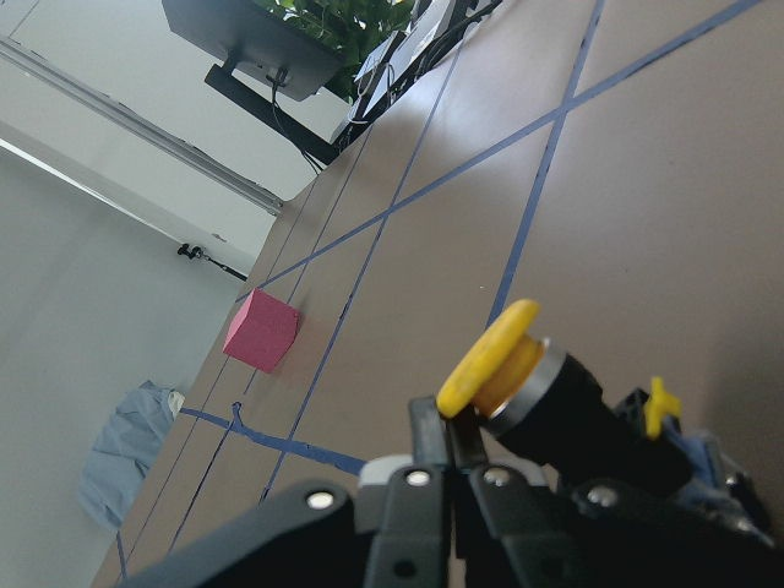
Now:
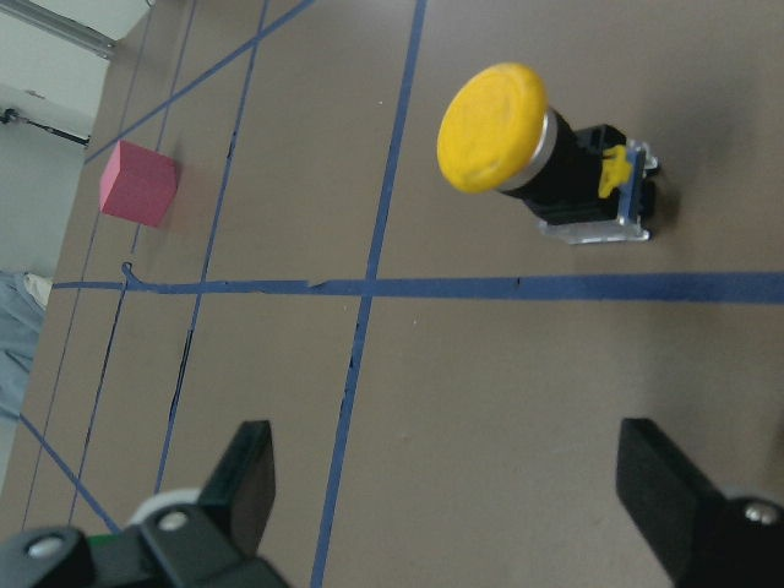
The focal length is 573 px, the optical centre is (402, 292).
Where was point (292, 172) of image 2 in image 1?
[389, 343]
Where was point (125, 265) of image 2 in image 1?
[236, 404]
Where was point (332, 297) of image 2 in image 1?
hidden
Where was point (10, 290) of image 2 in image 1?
[155, 404]
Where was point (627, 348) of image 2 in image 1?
out of view
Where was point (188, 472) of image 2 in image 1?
out of view
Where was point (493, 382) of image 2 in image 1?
out of view
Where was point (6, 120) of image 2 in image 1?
[192, 256]
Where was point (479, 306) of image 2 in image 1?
hidden
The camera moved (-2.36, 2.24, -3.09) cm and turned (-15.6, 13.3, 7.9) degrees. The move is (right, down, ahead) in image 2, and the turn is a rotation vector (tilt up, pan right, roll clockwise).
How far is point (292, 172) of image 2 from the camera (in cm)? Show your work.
In image 1: (389, 343)
Lens distortion: small
Without the rotation = (389, 343) rotated by (15.6, -13.3, -7.9) degrees = (248, 196)
Disparity in x = 248 - 292 = -44 px
Pixels from centre = 248 - 402 = -154 px
Depth = (focal length · move right - pixels from centre · move ahead) / disparity = (573 · (-2.36) - (-154) · (-3.09)) / (-44) = (-1352.28 - 475.86) / (-44) = -1828.14 / (-44) = 41.5 cm
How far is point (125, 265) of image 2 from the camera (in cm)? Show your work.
In image 1: (236, 404)
Lens distortion: small
Without the rotation = (236, 404) rotated by (15.6, -13.3, -7.9) degrees = (92, 283)
Disparity in x = 92 - 125 = -33 px
Pixels from centre = 92 - 402 = -310 px
Depth = (focal length · move right - pixels from centre · move ahead) / disparity = (573 · (-2.36) - (-310) · (-3.09)) / (-33) = (-1352.28 - 957.9) / (-33) = -2310.18 / (-33) = 70.0 cm
